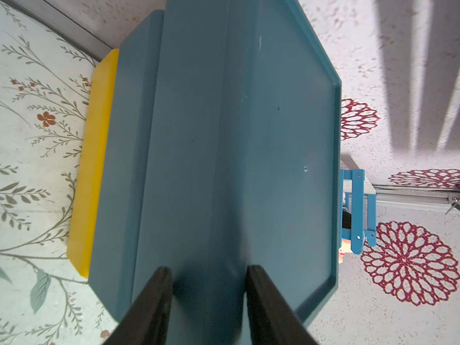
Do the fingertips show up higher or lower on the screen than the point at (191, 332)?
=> higher
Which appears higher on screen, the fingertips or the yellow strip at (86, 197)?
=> the yellow strip at (86, 197)
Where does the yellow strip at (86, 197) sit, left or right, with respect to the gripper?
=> left
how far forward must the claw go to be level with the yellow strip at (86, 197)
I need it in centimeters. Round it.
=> 9 cm
